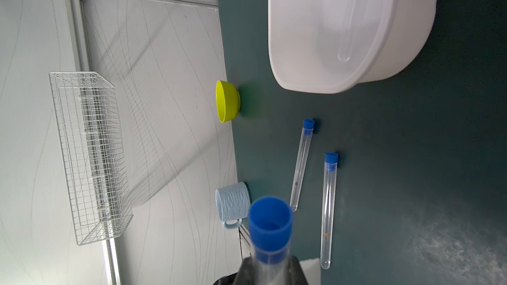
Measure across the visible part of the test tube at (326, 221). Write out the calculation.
Actual size ~ 16.6 cm
Edges: (324, 268), (331, 152)
Size in the image = sqrt((331 - 324)**2 + (268 - 152)**2) = 116 px
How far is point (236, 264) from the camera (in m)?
0.76
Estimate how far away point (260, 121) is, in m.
0.47
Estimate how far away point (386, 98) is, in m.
0.20
